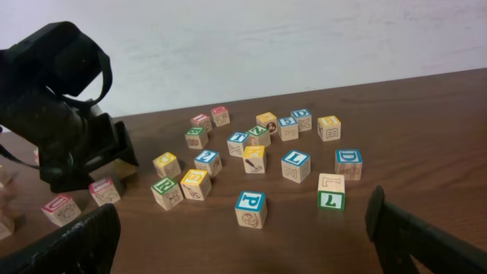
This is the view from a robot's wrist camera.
Query: If someone said the green block near (330, 199) is to the right of the green-faced cube near (166, 189) in this photo, would they be wrong?
1: yes
2: no
Result: 2
Query: Which of the green-faced cube near (166, 189) or the green block near (330, 199) would come nearer the other if slid rightward in the camera's view?
1: the green-faced cube
2: the green block
Result: 1
Query: After turning the picture upside down, would the green block near (330, 199) end up nearer the top edge than the yellow-topped cube near (254, 153)?
1: yes
2: no
Result: 1
